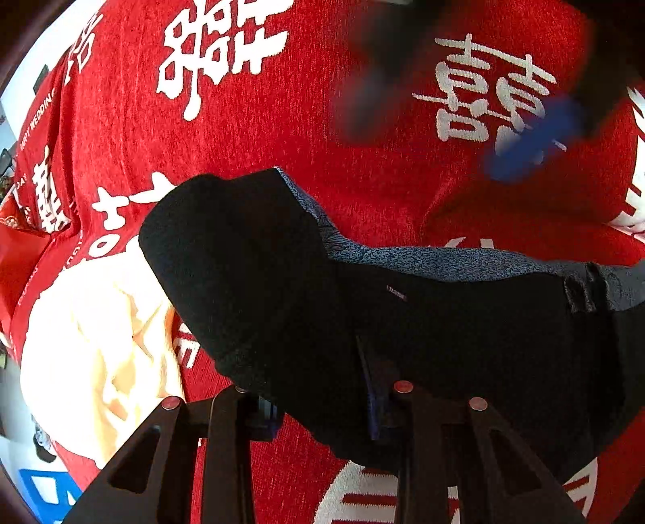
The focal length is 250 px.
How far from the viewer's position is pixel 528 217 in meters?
0.240

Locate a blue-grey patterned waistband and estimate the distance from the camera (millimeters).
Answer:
(423, 258), 204 millimeters

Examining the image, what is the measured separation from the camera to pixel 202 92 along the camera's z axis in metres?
0.206

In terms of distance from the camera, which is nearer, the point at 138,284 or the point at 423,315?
the point at 423,315

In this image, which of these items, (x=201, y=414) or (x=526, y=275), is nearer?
(x=201, y=414)

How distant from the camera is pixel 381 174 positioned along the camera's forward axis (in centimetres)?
26.2

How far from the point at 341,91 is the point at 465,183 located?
0.556 feet

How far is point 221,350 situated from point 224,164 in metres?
0.277

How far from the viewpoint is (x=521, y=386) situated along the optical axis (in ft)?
0.382

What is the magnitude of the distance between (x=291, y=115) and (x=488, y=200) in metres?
0.249

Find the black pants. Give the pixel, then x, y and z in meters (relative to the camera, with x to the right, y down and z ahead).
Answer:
(403, 330), at (0.059, 0.041, 0.170)

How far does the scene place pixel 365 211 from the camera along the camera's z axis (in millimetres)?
291

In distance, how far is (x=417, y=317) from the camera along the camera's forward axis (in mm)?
178

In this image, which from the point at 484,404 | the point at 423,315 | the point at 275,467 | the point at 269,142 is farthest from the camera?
the point at 269,142

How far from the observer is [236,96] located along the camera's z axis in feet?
0.691

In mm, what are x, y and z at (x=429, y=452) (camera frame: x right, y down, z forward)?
(29, 48, 49)

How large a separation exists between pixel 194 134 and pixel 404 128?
249 millimetres

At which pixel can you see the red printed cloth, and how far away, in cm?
(296, 121), 22.9 cm

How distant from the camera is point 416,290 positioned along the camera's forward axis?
7.64 inches

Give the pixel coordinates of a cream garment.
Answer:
(100, 342)

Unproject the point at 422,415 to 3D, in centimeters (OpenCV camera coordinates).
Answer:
(3.1, 4.4, 6.3)
